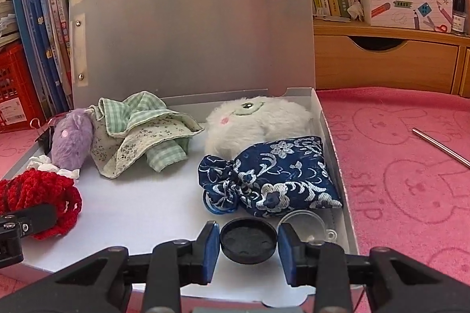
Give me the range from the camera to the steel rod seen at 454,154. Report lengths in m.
about 0.237 m
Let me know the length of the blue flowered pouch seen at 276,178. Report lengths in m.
about 0.084 m
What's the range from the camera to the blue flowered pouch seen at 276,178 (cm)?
about 18.6 cm
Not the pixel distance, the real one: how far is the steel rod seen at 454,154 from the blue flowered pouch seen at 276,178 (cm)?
about 18.8 cm
